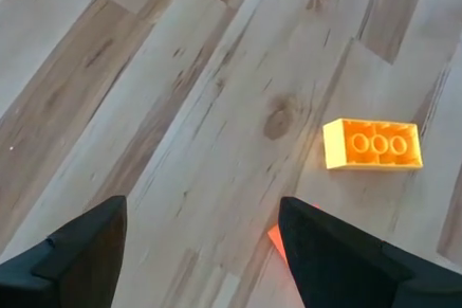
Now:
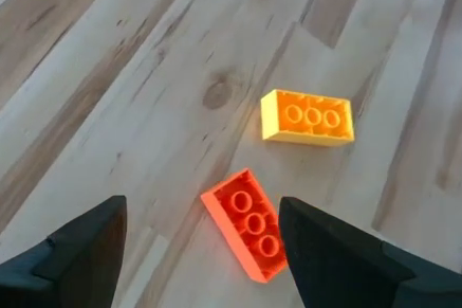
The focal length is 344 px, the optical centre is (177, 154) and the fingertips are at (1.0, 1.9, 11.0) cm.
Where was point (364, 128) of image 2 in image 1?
[427, 148]
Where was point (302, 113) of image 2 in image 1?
[369, 142]
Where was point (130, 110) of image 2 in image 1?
[193, 147]
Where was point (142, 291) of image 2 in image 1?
out of view
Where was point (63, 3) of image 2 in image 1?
[120, 36]
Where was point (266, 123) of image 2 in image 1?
[331, 153]
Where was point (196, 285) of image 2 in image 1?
out of view
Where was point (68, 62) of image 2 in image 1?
[129, 100]
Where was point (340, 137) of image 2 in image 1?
[408, 164]
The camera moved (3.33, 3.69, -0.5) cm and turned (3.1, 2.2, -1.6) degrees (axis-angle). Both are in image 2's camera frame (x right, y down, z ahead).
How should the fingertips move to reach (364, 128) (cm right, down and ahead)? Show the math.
Match in image 1: (427, 148)
Lens distortion: small
Corrected for the turn = (427, 148) rotated by (-3.1, -2.2, 1.6) degrees = (407, 173)
Parallax in y = 173 - 128 = 45 px
Pixels from centre = 173 - 154 = 19 px
Depth = (focal length * move down - pixels from centre * move ahead) / parallax = (344 * 3.69 - 19 * (-0.5)) / 45 = (1269.36 - (-9.5)) / 45 = 1278.86 / 45 = 28.4 cm
Right of the camera = (x - centre x) * depth / focal length = (364 - 177) * 28.4 / 344 = 15.4 cm
Down from the camera = (y - centre y) * depth / focal length = (128 - 154) * 28.4 / 344 = -2.1 cm
From the fingertips = (right, down, depth) - fingertips = (15.4, -2.1, 28.4) - (1.0, 1.9, 11.0) = (14.4, -4.0, 17.4) cm
Between the fingers? no
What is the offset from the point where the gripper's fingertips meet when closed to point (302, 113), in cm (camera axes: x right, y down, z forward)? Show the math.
Match in image 1: (369, 142)
Lens distortion: small
Corrected for the turn = (369, 142) rotated by (-3.1, -2.2, 1.6) degrees = (352, 166)
Parallax in y = 166 - 113 = 53 px
Pixels from centre = 166 - 154 = 12 px
Depth = (focal length * move down - pixels from centre * move ahead) / parallax = (344 * 3.69 - 12 * (-0.5)) / 53 = (1269.36 - (-6)) / 53 = 1275.36 / 53 = 24.1 cm
Right of the camera = (x - centre x) * depth / focal length = (302 - 177) * 24.1 / 344 = 8.8 cm
Down from the camera = (y - centre y) * depth / focal length = (113 - 154) * 24.1 / 344 = -2.9 cm
From the fingertips = (right, down, depth) - fingertips = (8.8, -2.9, 24.1) - (1.0, 1.9, 11.0) = (7.8, -4.8, 13.1) cm
Between the fingers? no
